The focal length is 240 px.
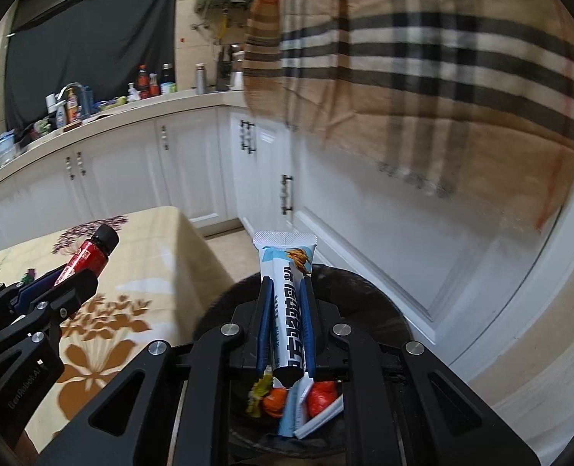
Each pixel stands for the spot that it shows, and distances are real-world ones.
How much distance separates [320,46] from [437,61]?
0.651 feet

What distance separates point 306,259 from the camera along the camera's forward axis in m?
0.144

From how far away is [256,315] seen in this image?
0.295 feet

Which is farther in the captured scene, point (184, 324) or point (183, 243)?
point (183, 243)

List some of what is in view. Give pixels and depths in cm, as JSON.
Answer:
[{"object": "bin", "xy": [363, 297], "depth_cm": 32.7}, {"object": "red bottle", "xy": [91, 253], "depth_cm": 11.3}]

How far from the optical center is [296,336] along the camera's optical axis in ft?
0.293

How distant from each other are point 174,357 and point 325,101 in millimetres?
353

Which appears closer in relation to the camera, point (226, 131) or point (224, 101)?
point (224, 101)

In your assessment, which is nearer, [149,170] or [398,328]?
[398,328]

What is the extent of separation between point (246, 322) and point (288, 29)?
0.492m

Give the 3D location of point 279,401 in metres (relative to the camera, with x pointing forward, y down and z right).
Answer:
(0.258, 0.227, -0.010)

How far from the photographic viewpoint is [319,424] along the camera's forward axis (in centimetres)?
22.4

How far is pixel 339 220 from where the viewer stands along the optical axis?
0.478m

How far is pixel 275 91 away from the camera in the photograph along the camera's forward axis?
458 millimetres

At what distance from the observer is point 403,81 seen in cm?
19.6

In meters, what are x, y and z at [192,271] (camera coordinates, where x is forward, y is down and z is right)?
(0.371, 0.065, -0.158)

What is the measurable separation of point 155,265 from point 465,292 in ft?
1.323

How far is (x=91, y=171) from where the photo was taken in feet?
2.570
